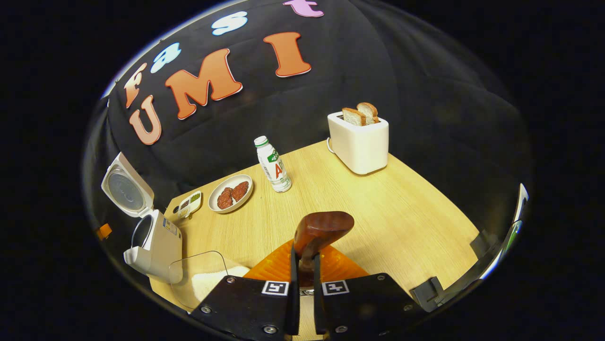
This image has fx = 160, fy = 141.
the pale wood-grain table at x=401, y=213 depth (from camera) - 10.8 inches
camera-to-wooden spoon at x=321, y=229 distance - 3.1 inches
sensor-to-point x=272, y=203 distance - 17.1 inches
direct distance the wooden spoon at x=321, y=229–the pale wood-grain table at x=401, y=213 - 11.5 inches
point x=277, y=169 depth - 16.6 inches
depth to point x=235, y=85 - 19.8 inches
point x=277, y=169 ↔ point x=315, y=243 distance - 13.8 inches
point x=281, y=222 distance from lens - 14.3 inches
